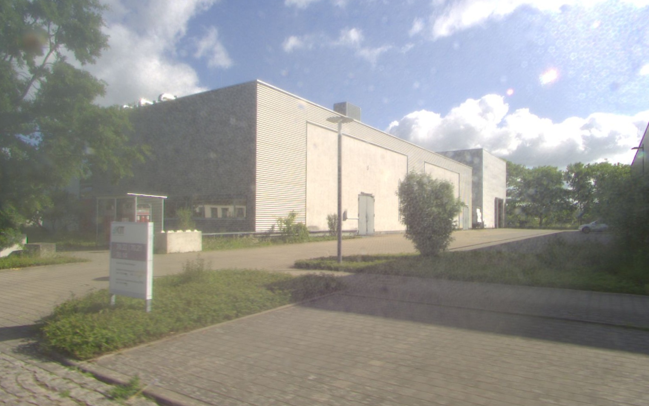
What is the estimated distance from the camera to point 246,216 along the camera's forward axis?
2842 centimetres

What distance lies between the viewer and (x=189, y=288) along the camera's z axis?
286 inches

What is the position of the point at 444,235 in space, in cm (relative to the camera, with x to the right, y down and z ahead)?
(393, 102, 1340)

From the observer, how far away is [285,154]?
25380 mm

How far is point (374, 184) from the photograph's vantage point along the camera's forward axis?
114 feet

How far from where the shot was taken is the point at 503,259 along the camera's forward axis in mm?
12695

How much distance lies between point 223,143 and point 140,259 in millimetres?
19950

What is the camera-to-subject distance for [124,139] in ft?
50.6

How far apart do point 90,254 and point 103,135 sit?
15.3ft

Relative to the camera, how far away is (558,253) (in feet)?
34.3

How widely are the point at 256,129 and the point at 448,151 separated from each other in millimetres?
49693

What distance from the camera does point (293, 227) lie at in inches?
907

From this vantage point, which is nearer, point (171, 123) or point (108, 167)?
point (108, 167)

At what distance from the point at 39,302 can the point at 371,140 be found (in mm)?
28996

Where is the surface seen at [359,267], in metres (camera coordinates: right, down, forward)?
(0.93, 1.66, 11.09)

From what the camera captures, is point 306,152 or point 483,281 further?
point 306,152

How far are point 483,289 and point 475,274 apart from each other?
123 centimetres

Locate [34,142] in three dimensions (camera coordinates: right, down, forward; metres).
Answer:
(-9.66, -1.93, 14.62)

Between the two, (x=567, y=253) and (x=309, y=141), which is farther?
(x=309, y=141)

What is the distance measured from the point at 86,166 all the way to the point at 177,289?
9.10 meters

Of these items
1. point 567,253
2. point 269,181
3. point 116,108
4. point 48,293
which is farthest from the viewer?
point 269,181

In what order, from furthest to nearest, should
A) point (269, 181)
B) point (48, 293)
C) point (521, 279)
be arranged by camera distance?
point (269, 181)
point (521, 279)
point (48, 293)

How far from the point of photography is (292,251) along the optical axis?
17.8 m
